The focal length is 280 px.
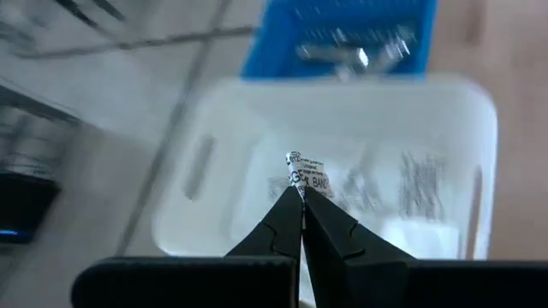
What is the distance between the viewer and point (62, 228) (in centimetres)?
196.3

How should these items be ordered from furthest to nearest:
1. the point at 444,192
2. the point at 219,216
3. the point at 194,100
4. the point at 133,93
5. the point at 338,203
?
1. the point at 133,93
2. the point at 194,100
3. the point at 219,216
4. the point at 338,203
5. the point at 444,192

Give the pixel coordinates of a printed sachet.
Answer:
[306, 174]

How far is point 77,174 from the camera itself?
212.5cm

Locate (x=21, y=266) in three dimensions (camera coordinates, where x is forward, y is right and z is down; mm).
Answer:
(2033, -1879, 817)

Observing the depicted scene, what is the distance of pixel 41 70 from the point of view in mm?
3193

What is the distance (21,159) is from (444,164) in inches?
111.94

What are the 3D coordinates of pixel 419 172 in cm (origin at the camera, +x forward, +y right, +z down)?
(20.4, 10.6, 1.2)

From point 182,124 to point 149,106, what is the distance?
445 mm

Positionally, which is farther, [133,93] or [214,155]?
[133,93]

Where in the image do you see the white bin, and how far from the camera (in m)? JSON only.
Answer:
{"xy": [479, 136], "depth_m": 0.136}

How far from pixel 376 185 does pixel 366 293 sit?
0.587 feet

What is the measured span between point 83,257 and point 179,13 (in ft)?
6.36

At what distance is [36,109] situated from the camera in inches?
87.66

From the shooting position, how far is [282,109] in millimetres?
228

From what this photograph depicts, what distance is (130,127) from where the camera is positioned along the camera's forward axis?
2011 mm

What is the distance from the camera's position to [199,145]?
0.23 meters

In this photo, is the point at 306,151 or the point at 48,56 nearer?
the point at 306,151

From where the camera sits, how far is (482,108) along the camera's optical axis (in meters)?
0.13

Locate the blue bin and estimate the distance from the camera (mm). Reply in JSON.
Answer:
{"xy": [343, 38], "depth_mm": 272}
